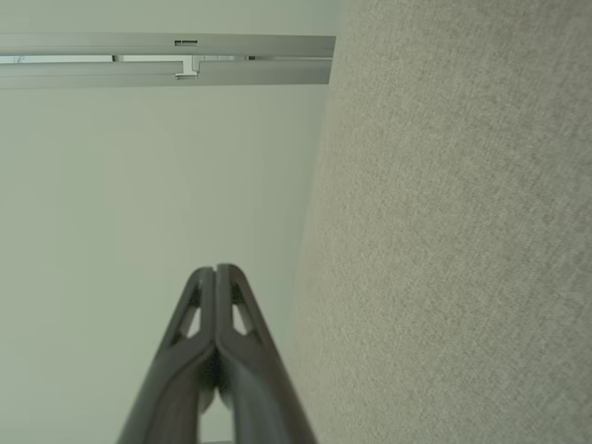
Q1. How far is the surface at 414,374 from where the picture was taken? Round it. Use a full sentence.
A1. The camera sees the surface at 414,374 at a depth of 0.25 meters.

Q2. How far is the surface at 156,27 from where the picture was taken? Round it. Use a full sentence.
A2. The camera sees the surface at 156,27 at a depth of 0.63 meters.

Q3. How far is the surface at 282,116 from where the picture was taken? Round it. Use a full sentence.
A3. The camera sees the surface at 282,116 at a depth of 0.72 meters.

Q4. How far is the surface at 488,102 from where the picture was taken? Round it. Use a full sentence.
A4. The camera sees the surface at 488,102 at a depth of 0.19 meters.

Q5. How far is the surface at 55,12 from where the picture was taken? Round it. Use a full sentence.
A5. The camera sees the surface at 55,12 at a depth of 0.58 meters.

